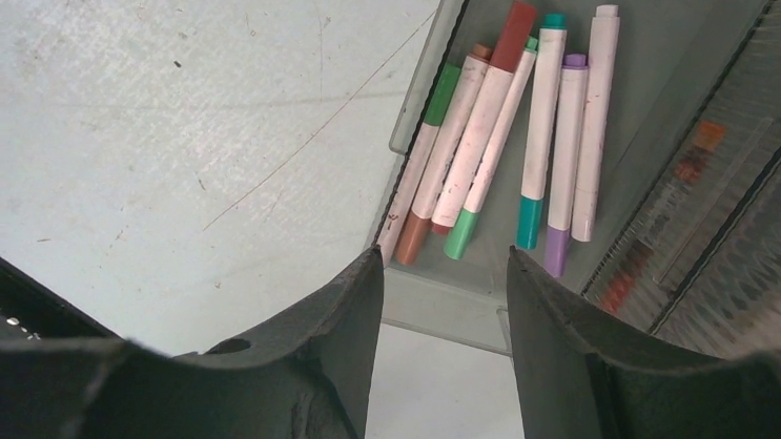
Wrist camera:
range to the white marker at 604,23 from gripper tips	14.3 centimeters
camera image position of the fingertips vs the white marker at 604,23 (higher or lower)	lower
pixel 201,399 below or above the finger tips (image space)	below
